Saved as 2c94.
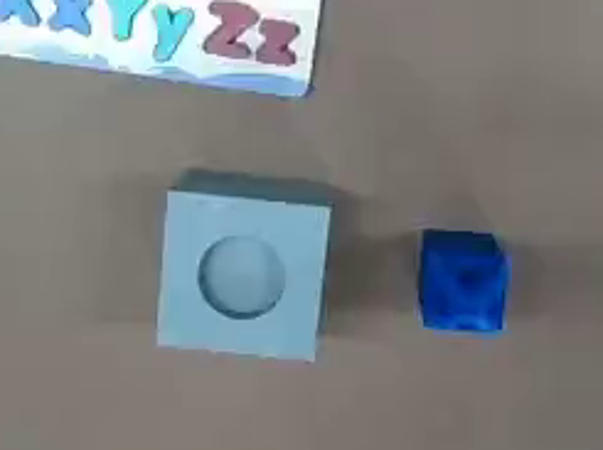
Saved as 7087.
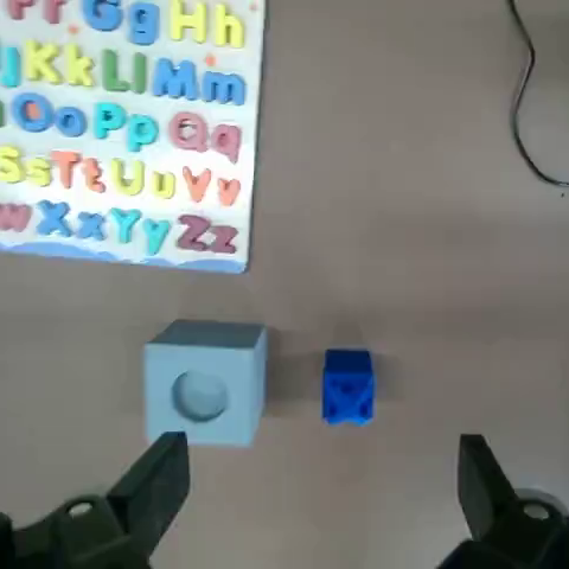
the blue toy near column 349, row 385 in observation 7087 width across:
4.7 centimeters.
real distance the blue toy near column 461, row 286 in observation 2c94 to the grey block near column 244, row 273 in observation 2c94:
12.2 centimeters.
